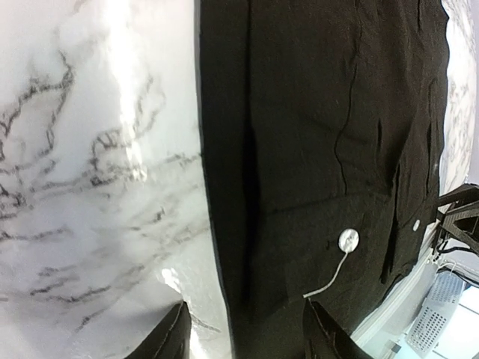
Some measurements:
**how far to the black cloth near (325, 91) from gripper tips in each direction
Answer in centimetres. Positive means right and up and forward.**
[3.2, 8.2, 4.1]

